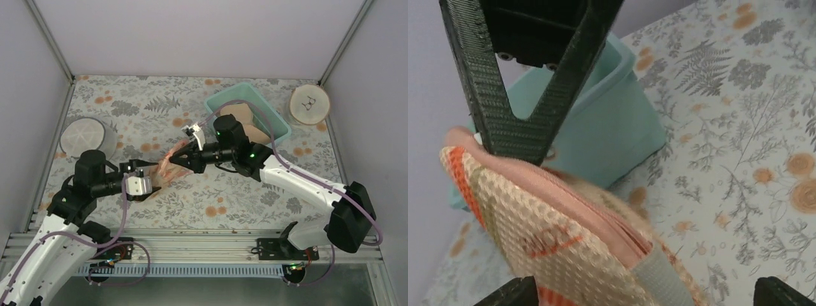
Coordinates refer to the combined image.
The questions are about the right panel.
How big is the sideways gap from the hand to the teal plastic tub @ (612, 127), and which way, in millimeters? left: 39 millimeters
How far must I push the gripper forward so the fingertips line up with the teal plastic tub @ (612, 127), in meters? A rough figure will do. 0.31 meters
